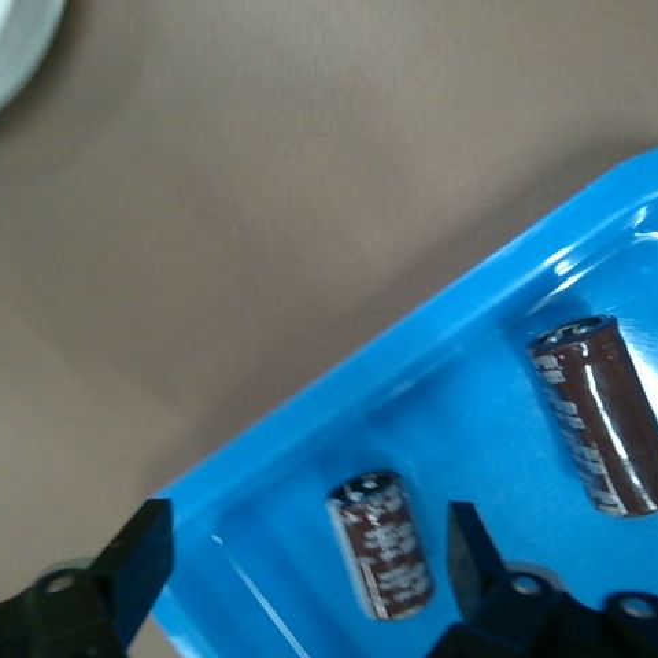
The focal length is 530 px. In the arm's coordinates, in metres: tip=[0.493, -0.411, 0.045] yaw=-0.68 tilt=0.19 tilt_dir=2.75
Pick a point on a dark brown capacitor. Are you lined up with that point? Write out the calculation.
Dark brown capacitor: pixel (627, 466)
Going straight down, the gripper lands at: (332, 487)
Offset right in the picture: about 0.098 m
Offset up in the picture: about 0.017 m
Picture right, in the arm's axes = (cos(yaw), sin(yaw)) = (cos(-0.68), sin(-0.68)) = (0.778, -0.629)
Picture up, in the arm's axes = (-sin(yaw), cos(yaw)) = (0.629, 0.778)
Move = offset right * picture right + offset up * picture up = 0.098 * (0.778, -0.629) + 0.017 * (0.629, 0.778) = (0.087, -0.048) m
Target = tip + move = (0.493, -0.411) + (0.087, -0.048) = (0.580, -0.459) m
Length of the move = sqrt(0.087^2 + (-0.048)^2) = 0.099 m
Lined up (within 0.02 m)? 0.099 >= 0.02, so no
